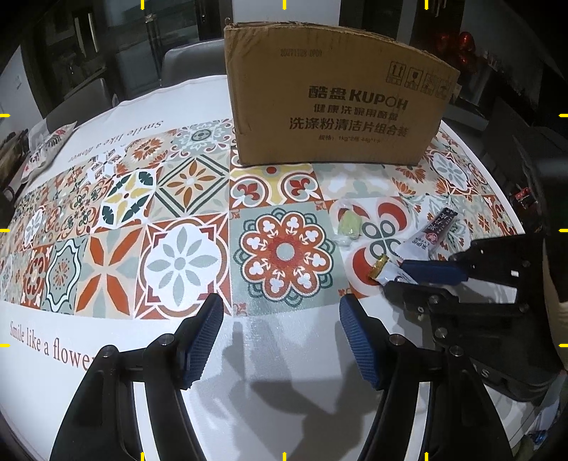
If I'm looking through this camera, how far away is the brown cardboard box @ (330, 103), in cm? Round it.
about 16 centimeters

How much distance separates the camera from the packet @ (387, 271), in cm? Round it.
about 16 centimeters

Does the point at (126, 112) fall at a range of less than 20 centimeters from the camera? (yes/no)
no

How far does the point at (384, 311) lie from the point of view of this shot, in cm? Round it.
about 15 centimeters

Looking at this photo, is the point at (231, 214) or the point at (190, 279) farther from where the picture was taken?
the point at (231, 214)

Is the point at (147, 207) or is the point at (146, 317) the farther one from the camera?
the point at (147, 207)

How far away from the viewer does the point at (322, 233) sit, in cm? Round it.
about 19 centimeters

